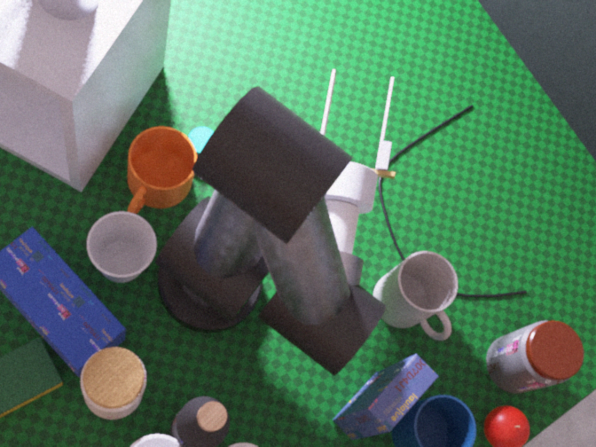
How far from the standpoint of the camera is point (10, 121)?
1168 mm

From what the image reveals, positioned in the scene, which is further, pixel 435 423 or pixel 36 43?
pixel 435 423

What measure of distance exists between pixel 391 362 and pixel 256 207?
18.54 inches

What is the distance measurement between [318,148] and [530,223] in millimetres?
609

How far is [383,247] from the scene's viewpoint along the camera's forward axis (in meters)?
1.244

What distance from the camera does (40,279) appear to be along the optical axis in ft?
3.450

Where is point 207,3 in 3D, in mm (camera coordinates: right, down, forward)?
(-138, -337, 1305)

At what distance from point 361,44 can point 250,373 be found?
544mm

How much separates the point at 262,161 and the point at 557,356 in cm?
53.4

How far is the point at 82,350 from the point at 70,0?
41.4 cm

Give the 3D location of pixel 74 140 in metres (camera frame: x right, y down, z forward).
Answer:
(-0.265, -0.098, 1.009)

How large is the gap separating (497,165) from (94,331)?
0.662 metres

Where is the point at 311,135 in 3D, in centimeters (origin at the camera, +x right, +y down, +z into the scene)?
(1.3, -8.4, 81.0)

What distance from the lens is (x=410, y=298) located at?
1.225 m

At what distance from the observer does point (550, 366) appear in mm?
1095

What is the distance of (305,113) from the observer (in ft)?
4.209

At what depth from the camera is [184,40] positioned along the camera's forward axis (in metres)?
1.278

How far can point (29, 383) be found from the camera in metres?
1.060

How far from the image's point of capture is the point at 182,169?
3.976ft
